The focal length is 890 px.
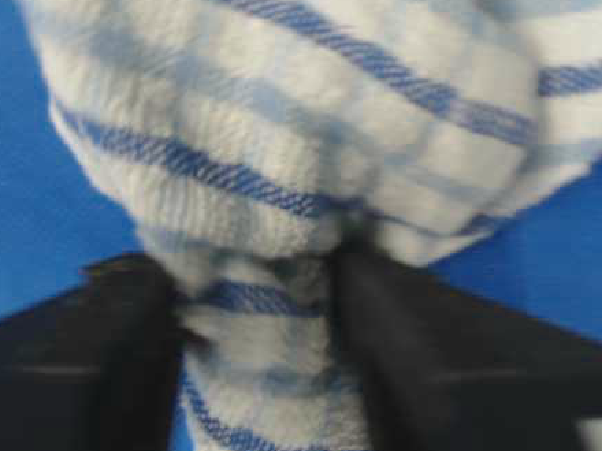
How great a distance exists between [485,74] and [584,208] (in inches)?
1.86

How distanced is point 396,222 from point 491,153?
0.018 metres

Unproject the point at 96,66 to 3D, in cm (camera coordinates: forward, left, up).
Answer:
(12.0, 2.8, 2.2)

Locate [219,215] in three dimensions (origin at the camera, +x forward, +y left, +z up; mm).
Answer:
(124, 11, 1)

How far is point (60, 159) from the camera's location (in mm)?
161

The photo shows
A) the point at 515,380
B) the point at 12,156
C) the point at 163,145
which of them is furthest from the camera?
the point at 12,156

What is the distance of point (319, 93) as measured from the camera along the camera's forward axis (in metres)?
0.121

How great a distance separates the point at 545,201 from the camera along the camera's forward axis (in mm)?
163

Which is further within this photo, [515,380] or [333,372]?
[333,372]

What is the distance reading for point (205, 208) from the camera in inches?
4.87

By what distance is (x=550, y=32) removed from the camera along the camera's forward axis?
136mm

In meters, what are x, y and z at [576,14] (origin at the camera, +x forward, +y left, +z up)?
(0.135, -0.041, 0.032)

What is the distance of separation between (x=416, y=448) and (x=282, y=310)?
3.2 cm

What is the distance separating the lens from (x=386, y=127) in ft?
0.411

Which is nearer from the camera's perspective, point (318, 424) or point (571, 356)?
point (571, 356)

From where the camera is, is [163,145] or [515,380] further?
[163,145]

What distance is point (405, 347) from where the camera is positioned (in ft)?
0.364

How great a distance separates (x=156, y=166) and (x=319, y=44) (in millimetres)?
28

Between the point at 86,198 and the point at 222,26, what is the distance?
0.177 ft

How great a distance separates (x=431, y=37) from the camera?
124 millimetres

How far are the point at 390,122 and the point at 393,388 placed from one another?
0.037m

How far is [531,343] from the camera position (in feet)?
0.325

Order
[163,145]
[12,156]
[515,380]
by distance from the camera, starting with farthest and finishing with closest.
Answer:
1. [12,156]
2. [163,145]
3. [515,380]
